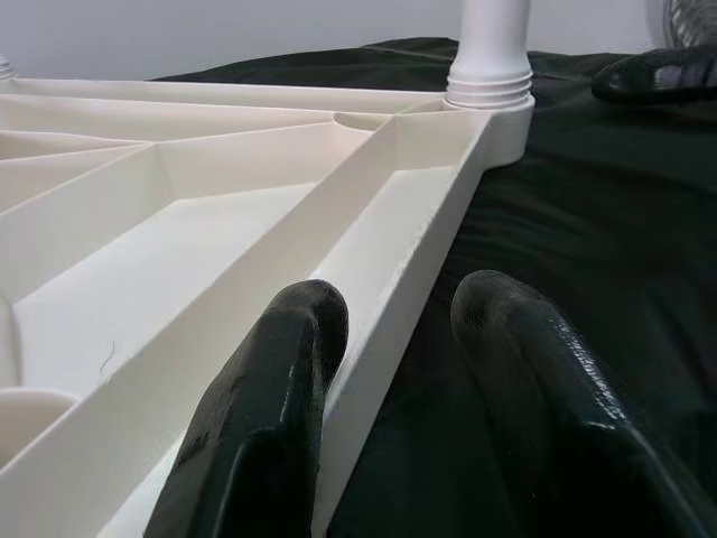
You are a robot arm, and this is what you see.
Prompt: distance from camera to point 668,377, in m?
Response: Point 668,377 sits about 0.135 metres away.

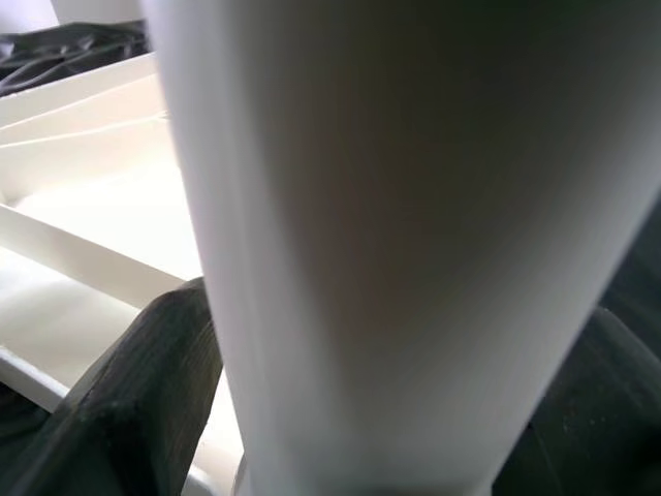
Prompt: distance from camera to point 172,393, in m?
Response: Point 172,393 sits about 0.062 metres away.

